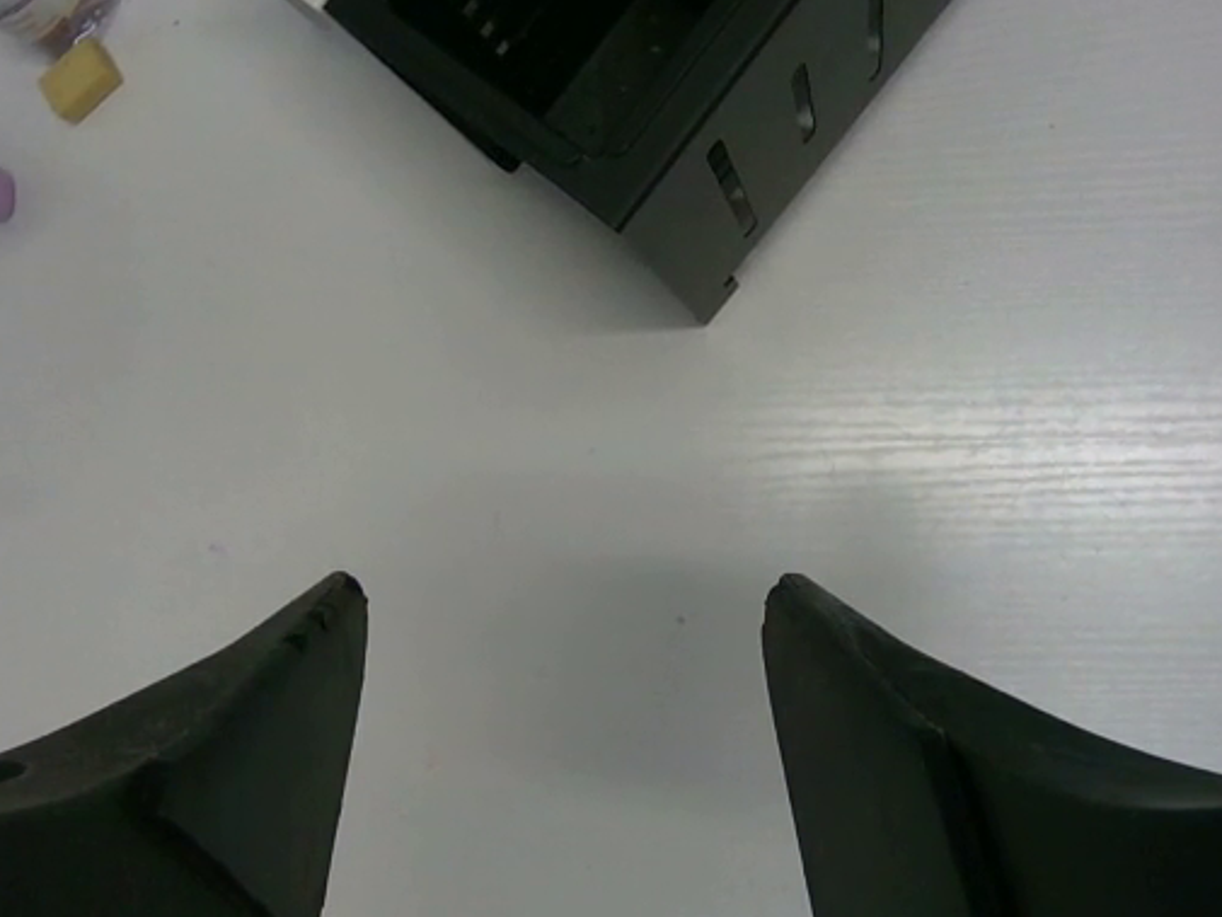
Depth to the tan eraser near (x=83, y=78), please. (Unit: cm) Answer in JSON.
Answer:
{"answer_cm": 42.4}
The tan eraser near (x=83, y=78) width, in cm? Answer in JSON.
Answer:
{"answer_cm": 3.5}
